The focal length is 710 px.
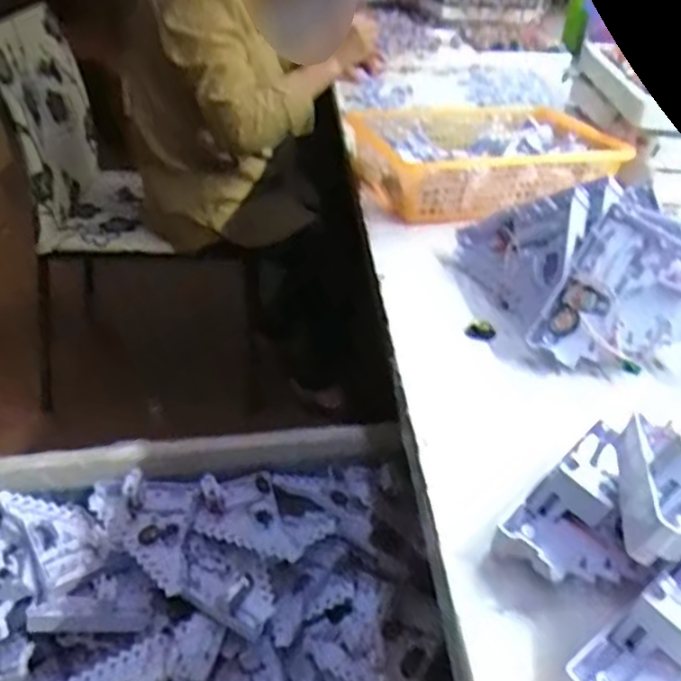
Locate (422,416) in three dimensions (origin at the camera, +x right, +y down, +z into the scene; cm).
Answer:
(6.1, 5.7, 53.3)

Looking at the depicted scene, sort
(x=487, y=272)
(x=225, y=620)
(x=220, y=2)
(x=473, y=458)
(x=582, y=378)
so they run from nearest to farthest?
1. (x=473, y=458)
2. (x=582, y=378)
3. (x=487, y=272)
4. (x=225, y=620)
5. (x=220, y=2)

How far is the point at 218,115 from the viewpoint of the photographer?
1246mm

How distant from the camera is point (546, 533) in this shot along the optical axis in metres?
0.415

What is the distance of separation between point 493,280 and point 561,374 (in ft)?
0.463

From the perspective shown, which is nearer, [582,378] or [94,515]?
[582,378]

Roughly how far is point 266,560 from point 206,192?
790 millimetres

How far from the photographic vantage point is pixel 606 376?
0.590 m

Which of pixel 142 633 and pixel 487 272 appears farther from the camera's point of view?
pixel 142 633

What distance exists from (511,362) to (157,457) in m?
0.538

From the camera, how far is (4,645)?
837 millimetres

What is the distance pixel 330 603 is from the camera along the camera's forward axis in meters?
0.929

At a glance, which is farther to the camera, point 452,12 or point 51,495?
point 452,12

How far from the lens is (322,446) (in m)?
1.013

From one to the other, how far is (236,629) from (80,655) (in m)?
0.199

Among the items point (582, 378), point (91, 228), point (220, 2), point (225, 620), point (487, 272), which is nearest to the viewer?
point (582, 378)

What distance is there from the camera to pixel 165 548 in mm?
877

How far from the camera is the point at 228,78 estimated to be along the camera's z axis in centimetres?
122.7

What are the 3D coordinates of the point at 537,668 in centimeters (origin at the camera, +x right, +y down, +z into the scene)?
(9.9, 16.6, 36.0)

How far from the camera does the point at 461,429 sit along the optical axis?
533 millimetres

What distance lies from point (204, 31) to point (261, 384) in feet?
2.863

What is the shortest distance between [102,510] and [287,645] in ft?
0.957

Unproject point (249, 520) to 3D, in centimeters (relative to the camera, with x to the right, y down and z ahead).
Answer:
(-12.1, 23.7, 94.2)
